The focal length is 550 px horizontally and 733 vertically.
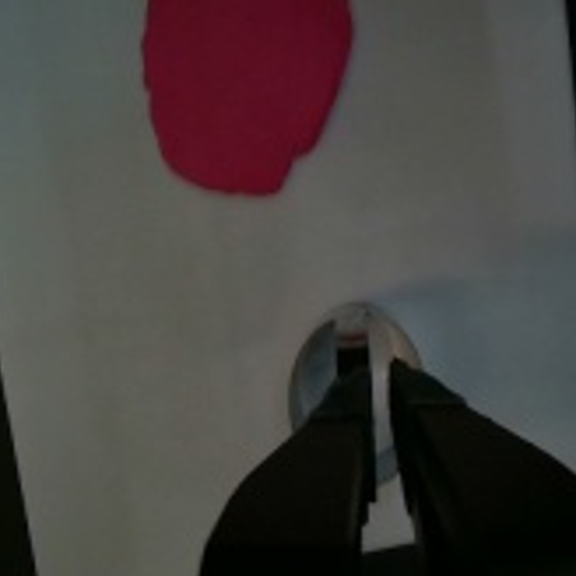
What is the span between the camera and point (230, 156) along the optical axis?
25.2 cm

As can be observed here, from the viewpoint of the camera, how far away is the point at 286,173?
0.25 m

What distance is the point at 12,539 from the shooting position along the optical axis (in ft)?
0.89

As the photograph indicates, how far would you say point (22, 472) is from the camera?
27.0cm

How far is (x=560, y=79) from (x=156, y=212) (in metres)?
0.19

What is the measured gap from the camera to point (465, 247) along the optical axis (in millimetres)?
242

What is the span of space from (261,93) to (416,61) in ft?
0.23

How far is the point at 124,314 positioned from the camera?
0.858 feet

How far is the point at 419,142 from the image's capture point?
24.3 cm

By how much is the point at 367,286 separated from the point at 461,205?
1.98 inches

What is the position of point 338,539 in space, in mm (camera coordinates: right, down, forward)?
(7, 26, 74)

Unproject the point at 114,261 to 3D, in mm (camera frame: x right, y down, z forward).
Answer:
(-79, -9, 262)

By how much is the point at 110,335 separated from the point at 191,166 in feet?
0.23

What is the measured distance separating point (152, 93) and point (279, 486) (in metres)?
0.20

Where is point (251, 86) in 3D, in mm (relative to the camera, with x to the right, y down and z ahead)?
(-15, -66, 249)

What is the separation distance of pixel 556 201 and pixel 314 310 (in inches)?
4.52

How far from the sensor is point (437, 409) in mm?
108

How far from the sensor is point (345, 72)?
246mm
